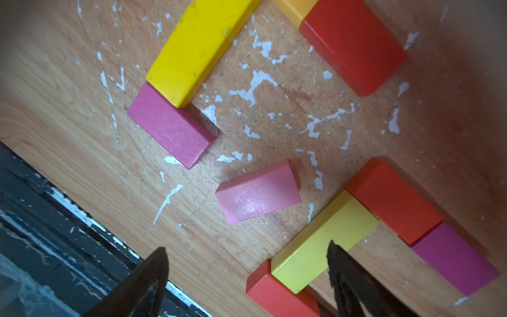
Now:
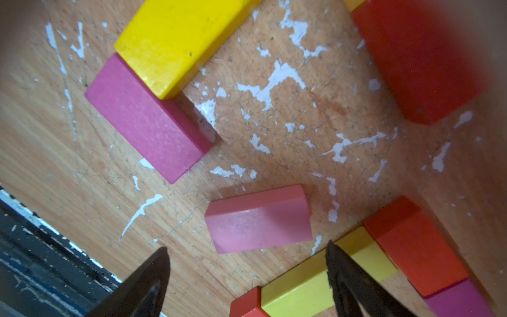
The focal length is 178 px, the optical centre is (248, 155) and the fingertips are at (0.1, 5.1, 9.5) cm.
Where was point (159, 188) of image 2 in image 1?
[180, 179]
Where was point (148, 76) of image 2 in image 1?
[168, 93]
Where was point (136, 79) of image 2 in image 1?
[160, 96]
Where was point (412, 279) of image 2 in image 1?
[397, 230]
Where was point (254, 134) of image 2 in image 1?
[246, 125]
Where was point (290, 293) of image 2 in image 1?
[294, 255]
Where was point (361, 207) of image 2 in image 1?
[340, 173]
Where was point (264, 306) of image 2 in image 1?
[273, 271]
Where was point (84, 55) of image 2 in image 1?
[125, 88]
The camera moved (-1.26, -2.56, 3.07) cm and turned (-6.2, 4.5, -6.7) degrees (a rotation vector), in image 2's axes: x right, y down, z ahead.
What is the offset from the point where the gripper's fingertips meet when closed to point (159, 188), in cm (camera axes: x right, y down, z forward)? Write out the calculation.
Match in image 1: (180, 179)
Lens distortion: small
With the camera's turn undone = (180, 179) rotated by (6.2, -4.5, 6.7) degrees = (163, 151)
Parallax in y = 151 - 188 = -37 px
Pixels from centre = 151 - 155 = -4 px
Depth = (focal length · move down - pixels from centre · move ahead) / parallax = (178 · (-2.56) - (-4) · 3.07) / (-37) = (-455.68 - (-12.28)) / (-37) = -443.4 / (-37) = 12.0 cm
Right of the camera = (x - centre x) · depth / focal length = (159 - 248) · 12.0 / 178 = -6.0 cm
Down from the camera = (y - centre y) · depth / focal length = (188 - 155) · 12.0 / 178 = 2.2 cm
Offset = (right, down, depth) - fingertips = (-6.0, 2.2, 12.0) - (0.1, 5.1, 9.5) = (-6.1, -2.9, 2.5) cm
Would closing now pinch that exact spot? no
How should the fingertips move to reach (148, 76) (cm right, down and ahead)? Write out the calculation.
Match in image 1: (168, 93)
Lens distortion: small
With the camera's turn undone = (168, 93) rotated by (6.2, -4.5, 6.7) degrees = (156, 57)
Parallax in y = 57 - 76 = -19 px
Pixels from centre = 57 - 155 = -98 px
Depth = (focal length · move down - pixels from centre · move ahead) / parallax = (178 · (-2.56) - (-98) · 3.07) / (-19) = (-455.68 - (-300.86)) / (-19) = -154.82 / (-19) = 8.1 cm
Right of the camera ≈ -4.6 cm
Down from the camera ≈ -3.4 cm
Offset = (right, down, depth) - fingertips = (-4.6, -3.4, 8.1) - (0.1, 5.1, 9.5) = (-4.7, -8.5, -1.4) cm
Would closing now pinch that exact spot? no
